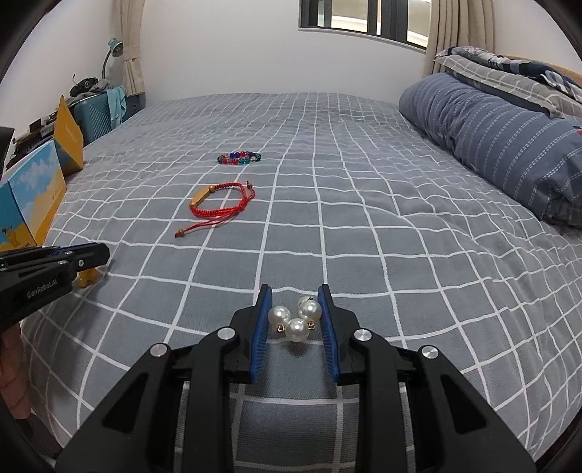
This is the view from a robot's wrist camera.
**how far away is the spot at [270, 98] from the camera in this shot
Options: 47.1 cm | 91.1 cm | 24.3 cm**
91.1 cm

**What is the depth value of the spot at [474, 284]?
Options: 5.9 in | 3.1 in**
5.9 in

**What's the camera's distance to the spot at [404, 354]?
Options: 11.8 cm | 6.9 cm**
6.9 cm

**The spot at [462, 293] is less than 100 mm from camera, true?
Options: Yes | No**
No

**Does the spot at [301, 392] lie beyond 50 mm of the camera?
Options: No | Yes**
Yes

